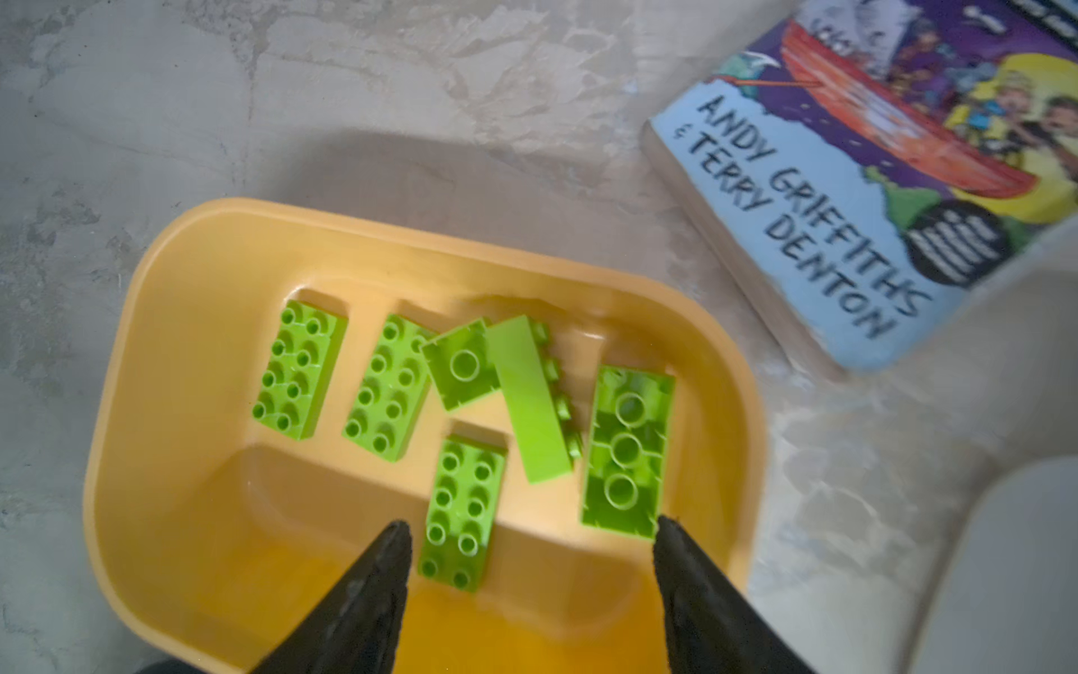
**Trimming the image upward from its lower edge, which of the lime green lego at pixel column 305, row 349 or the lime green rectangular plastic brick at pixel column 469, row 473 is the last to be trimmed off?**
the lime green lego

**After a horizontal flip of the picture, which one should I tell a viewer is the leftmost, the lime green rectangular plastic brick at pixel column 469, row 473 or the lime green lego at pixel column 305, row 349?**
the lime green rectangular plastic brick

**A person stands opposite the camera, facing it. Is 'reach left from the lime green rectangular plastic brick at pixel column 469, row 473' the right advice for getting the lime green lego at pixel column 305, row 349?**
no

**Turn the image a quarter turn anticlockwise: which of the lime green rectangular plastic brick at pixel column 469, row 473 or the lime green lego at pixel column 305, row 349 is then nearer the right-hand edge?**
the lime green rectangular plastic brick

